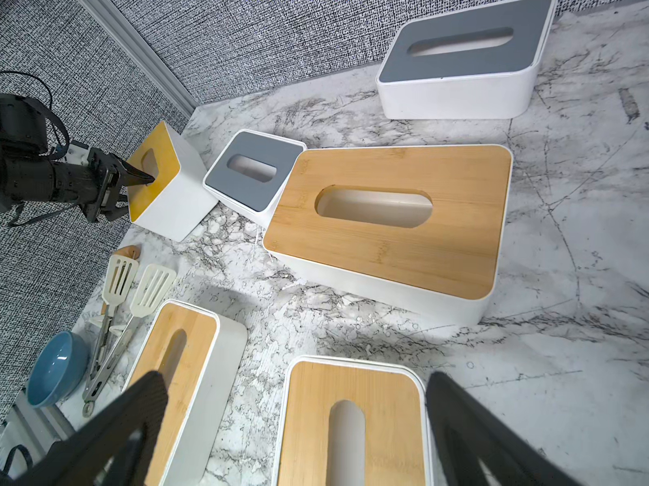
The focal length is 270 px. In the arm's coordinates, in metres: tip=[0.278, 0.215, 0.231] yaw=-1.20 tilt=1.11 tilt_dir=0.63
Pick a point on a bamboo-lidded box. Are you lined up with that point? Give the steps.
Bamboo-lidded box: pixel (433, 223)
Going straight down, the gripper lands at: (392, 412)
Error right in the picture ≈ 0.064 m
Error up in the picture ≈ 0.122 m
Picture right, in the arm's axes = (cos(yaw), sin(yaw)) = (cos(-1.20), sin(-1.20)) = (0.362, -0.932)
Picture up, in the arm's axes = (-sin(yaw), cos(yaw)) = (0.932, 0.362)
Move = error right × picture right + error up × picture up = 0.064 × (0.362, -0.932) + 0.122 × (0.932, 0.362) = (0.137, -0.015) m
Target = tip + move = (0.278, 0.215) + (0.137, -0.015) = (0.415, 0.200) m
Distance to move = √(0.137² + (-0.015)²) = 0.138 m
Lined up (within 0.02 m)? 0.138 ≥ 0.02, so no
